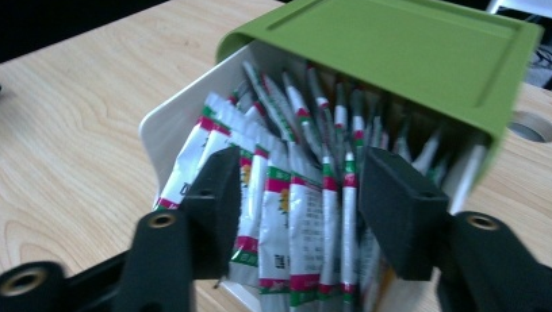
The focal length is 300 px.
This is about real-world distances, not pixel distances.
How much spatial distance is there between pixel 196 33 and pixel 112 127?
21.8 cm

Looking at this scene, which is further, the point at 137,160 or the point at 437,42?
the point at 137,160

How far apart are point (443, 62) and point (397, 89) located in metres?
0.042

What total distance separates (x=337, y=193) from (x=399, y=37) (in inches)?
4.04

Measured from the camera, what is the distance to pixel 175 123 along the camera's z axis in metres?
0.158

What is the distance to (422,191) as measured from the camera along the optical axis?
7.2cm

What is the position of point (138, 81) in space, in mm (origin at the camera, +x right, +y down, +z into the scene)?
(-169, -92, 360)

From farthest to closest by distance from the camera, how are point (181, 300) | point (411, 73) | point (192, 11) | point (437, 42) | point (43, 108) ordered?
point (192, 11) → point (43, 108) → point (437, 42) → point (411, 73) → point (181, 300)

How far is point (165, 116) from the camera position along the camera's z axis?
152mm

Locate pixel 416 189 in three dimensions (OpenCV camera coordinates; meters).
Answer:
(0.034, 0.008, 0.072)

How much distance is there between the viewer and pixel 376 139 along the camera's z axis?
0.516 ft

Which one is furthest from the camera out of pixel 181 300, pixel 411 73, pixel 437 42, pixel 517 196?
pixel 517 196

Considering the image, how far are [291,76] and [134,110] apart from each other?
0.678 ft

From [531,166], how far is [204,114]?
297 millimetres

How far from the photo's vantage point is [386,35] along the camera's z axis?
17.4cm

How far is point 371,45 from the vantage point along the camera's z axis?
16.5 centimetres

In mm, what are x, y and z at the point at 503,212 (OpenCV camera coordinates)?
(185, 46, 238)

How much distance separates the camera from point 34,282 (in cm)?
5.3

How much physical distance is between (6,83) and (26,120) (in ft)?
0.298

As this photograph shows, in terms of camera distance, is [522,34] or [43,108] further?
[43,108]

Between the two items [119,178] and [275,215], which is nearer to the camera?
[275,215]

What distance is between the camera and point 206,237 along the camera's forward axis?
7.2cm

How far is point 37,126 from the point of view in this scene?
0.307 meters
